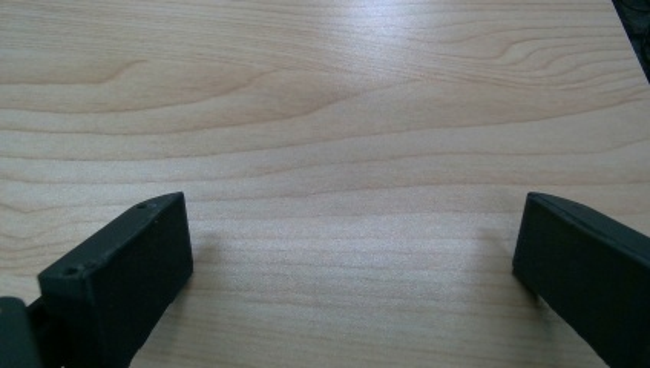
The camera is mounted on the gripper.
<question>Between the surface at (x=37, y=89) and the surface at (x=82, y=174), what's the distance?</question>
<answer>56 mm</answer>
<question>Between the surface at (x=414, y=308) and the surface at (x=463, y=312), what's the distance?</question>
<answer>17 mm</answer>
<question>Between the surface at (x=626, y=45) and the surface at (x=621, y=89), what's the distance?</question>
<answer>31 mm</answer>
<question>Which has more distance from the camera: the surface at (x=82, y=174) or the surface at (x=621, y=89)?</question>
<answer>the surface at (x=621, y=89)</answer>
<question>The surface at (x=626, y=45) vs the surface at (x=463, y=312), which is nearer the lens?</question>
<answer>the surface at (x=463, y=312)</answer>
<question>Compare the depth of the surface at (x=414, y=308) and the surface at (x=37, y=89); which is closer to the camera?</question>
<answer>the surface at (x=414, y=308)</answer>
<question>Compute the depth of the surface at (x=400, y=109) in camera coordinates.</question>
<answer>150 mm</answer>
